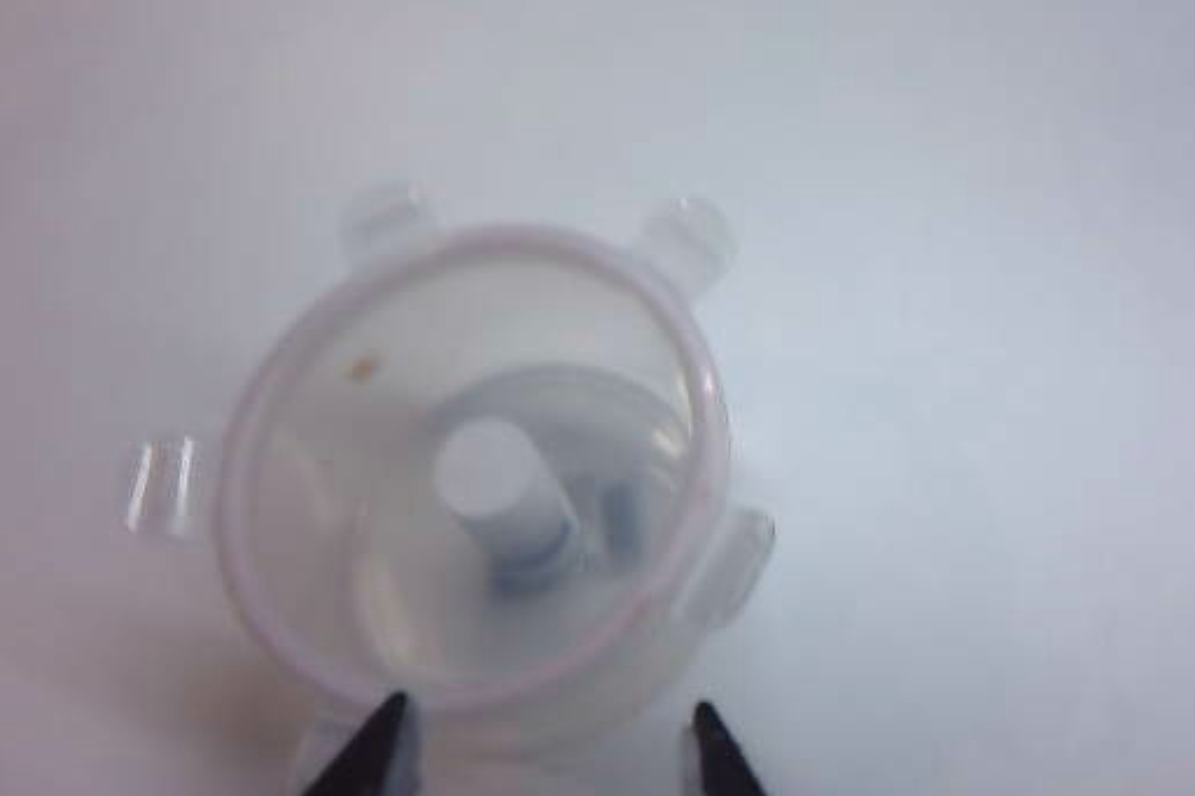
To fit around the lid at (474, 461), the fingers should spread 151 millimetres.
